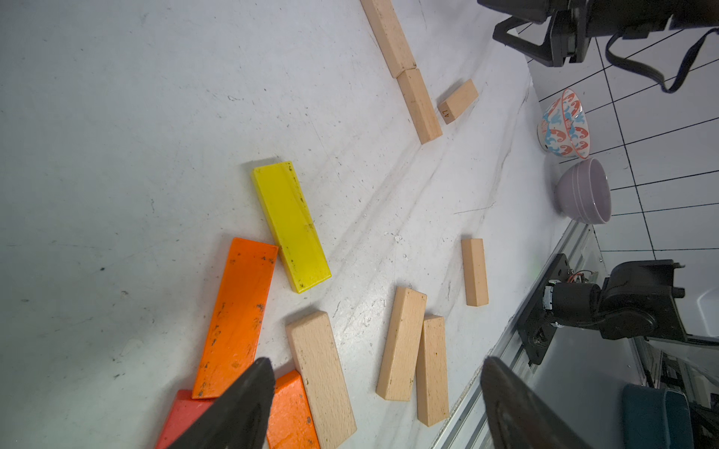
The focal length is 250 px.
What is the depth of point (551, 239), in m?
0.460
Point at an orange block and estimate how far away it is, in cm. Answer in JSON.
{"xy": [237, 318], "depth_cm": 15.8}
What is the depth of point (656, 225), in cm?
51.3
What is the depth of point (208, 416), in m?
0.066
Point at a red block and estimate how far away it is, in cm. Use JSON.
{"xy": [182, 416], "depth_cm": 13.8}
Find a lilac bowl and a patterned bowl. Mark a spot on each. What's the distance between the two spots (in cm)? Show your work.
Lilac bowl: at (585, 191), depth ≈ 43.3 cm
Patterned bowl: at (564, 125), depth ≈ 42.2 cm
Difference across the image ≈ 11.2 cm
Depth difference = 43.3 - 42.2 = 1.1 cm
Total distance = √(difference across the image² + depth difference²) = √(11.2² + 1.1²) = 11.3 cm
